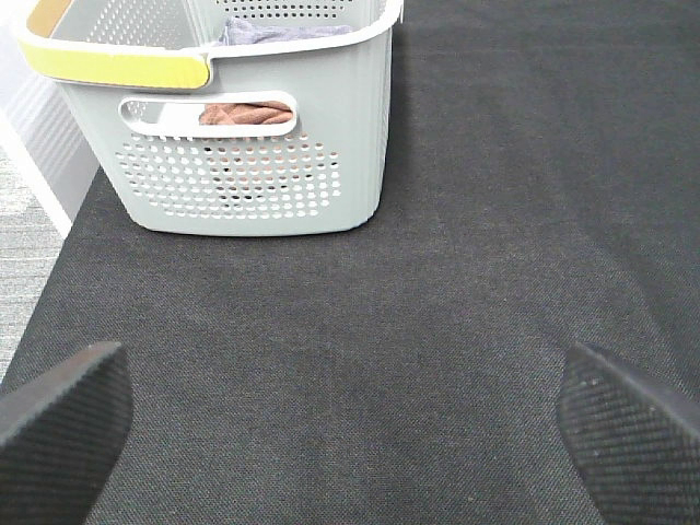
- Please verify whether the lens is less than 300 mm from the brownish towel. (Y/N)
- N.
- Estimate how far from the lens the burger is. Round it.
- I can't tell, because I don't see any burger.
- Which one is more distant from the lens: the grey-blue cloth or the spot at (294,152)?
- The grey-blue cloth.
